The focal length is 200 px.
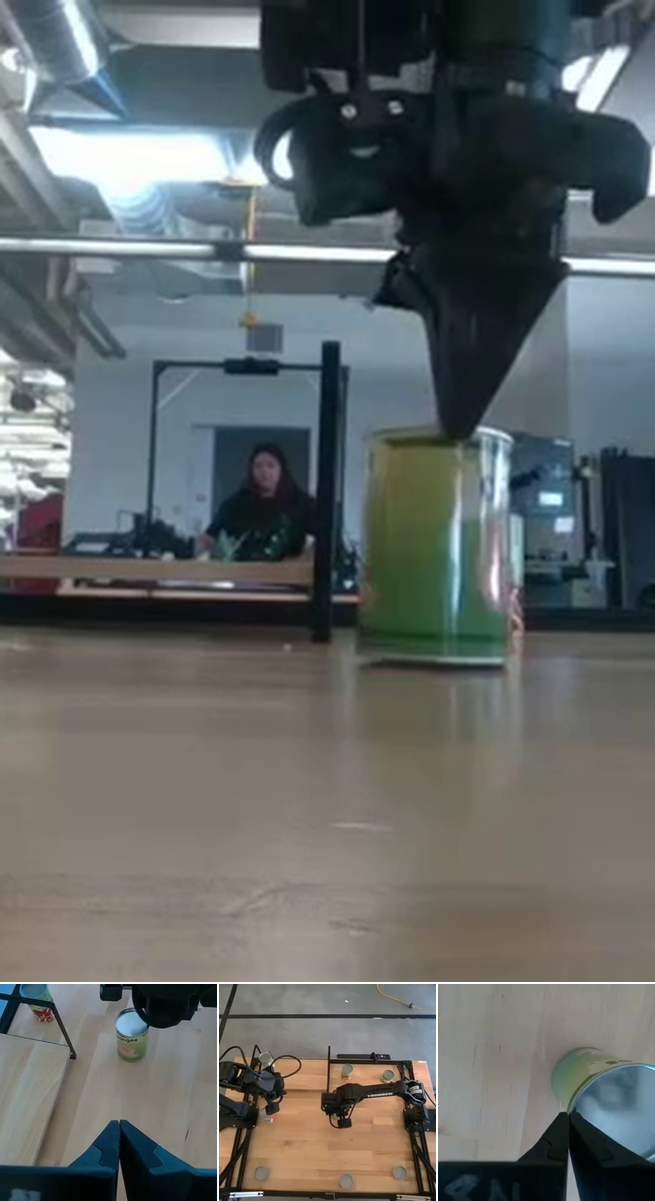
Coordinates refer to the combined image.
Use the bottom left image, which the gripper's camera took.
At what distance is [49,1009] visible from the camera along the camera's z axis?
0.472m

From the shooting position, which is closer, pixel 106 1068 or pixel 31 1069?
pixel 31 1069

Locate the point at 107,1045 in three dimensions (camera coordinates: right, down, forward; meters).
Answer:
(-0.003, -0.114, 0.478)

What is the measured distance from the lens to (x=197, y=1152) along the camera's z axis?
39.9cm

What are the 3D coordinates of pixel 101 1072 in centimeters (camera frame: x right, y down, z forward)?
(-1.8, -4.6, 45.9)

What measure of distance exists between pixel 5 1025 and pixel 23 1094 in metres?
0.218

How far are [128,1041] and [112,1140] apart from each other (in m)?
0.336

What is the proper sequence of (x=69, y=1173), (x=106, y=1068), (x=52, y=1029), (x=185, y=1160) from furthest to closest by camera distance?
(x=52, y=1029), (x=106, y=1068), (x=185, y=1160), (x=69, y=1173)

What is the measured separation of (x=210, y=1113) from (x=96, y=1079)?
25.7 centimetres

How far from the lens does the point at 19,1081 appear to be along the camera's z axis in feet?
1.359

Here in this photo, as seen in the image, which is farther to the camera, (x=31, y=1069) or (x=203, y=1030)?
(x=203, y=1030)

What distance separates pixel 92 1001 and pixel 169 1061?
0.258 metres

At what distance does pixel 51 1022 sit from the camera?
0.505m

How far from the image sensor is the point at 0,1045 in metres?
0.441

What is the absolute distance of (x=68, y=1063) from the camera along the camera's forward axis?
1.540 feet

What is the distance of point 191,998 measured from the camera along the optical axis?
0.763 feet

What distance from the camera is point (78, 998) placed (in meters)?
0.522

